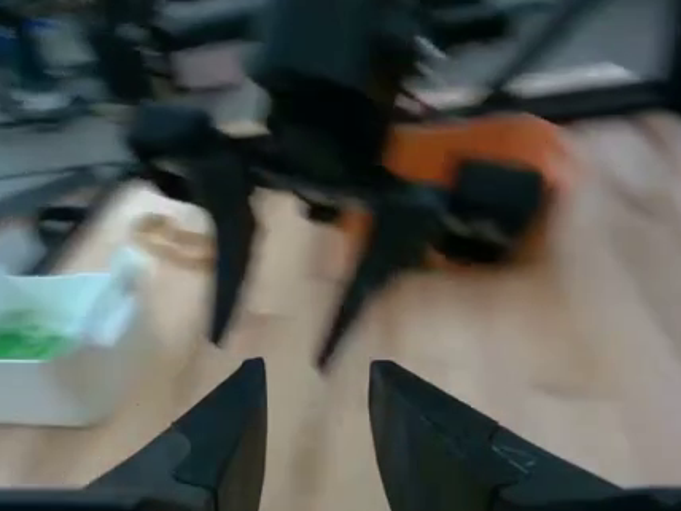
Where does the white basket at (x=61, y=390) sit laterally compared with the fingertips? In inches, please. Left: 6.4 in.
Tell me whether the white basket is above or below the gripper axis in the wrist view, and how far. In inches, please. Down: 5.5 in.
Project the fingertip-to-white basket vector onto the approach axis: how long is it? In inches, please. About 8.9 in.
